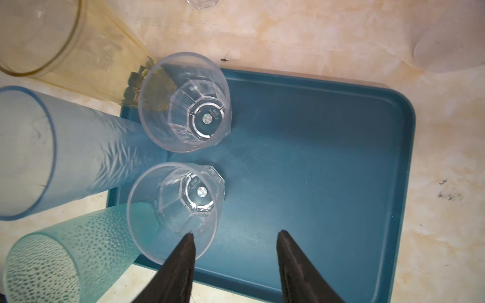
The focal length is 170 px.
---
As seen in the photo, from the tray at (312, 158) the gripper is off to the left.
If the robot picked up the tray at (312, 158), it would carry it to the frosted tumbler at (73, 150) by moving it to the left in the frame.
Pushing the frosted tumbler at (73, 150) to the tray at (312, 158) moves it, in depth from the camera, farther
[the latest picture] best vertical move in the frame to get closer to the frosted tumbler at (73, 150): up
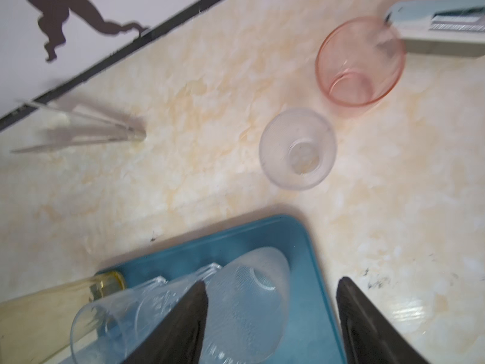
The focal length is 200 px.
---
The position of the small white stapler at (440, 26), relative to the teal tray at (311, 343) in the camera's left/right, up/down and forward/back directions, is 12.4 cm to the right, 34.0 cm up and 4.9 cm back.
